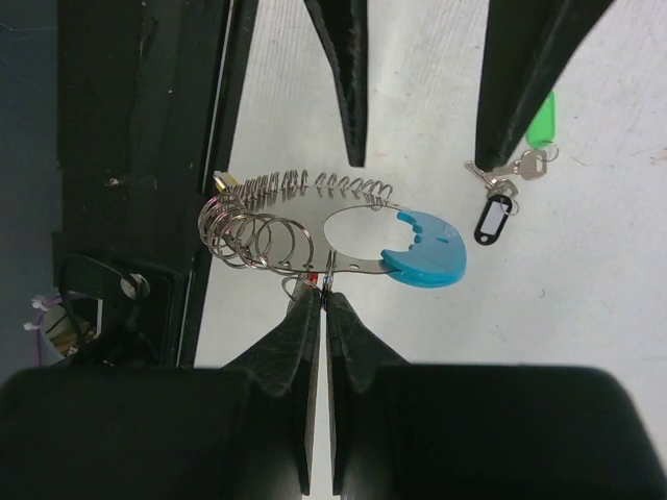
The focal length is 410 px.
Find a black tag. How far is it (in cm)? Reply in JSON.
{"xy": [498, 205], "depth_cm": 35.9}
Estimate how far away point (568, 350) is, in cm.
41.2
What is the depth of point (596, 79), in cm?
31.8
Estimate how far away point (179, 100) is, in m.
0.350
